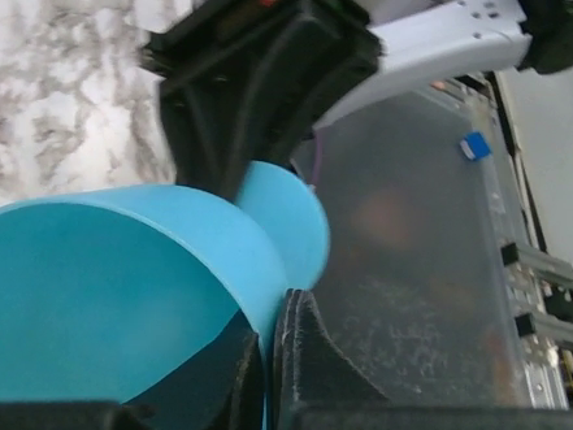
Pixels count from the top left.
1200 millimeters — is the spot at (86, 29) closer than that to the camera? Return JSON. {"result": true}
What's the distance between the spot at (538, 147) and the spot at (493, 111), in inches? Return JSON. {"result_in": 69.3}
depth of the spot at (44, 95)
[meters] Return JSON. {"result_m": 0.510}
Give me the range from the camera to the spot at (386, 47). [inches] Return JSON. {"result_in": 19.1}
